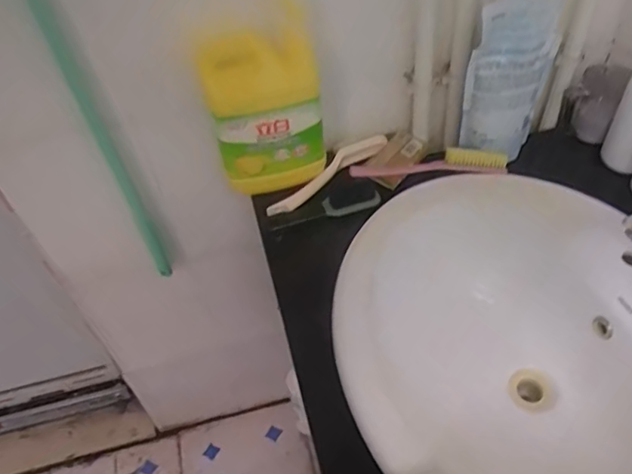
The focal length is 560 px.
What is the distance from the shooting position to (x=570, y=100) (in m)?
0.826

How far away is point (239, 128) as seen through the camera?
0.705 m

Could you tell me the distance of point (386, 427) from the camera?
0.584 metres

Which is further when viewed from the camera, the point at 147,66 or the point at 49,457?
the point at 49,457

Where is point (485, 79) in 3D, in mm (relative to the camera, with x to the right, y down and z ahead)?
(224, -209, 730)

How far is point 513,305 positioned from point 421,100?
319mm

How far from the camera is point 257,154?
0.745 meters

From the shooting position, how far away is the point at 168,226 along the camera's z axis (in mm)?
905

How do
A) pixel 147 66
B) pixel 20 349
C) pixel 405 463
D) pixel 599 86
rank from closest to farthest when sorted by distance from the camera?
1. pixel 405 463
2. pixel 147 66
3. pixel 599 86
4. pixel 20 349

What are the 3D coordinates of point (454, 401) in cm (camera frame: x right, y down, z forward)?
(16.0, 18.9, 63.7)

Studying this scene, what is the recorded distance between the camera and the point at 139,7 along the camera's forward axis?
1.932 ft

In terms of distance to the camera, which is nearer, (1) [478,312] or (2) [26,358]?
(1) [478,312]

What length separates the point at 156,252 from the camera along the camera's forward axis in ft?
2.968

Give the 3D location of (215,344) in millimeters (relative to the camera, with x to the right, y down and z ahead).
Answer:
(-215, 232, 1223)

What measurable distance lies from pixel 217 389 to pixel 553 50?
100.5cm

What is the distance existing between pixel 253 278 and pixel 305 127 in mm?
438

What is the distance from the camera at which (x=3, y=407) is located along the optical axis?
53.47 inches

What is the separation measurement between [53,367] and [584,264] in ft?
3.827

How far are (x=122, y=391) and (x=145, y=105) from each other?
908 millimetres

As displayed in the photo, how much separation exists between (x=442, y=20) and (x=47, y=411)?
4.062ft

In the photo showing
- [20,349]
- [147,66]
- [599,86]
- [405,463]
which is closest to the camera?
[405,463]

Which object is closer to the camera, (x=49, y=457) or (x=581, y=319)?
(x=581, y=319)

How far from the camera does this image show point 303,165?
0.780 meters
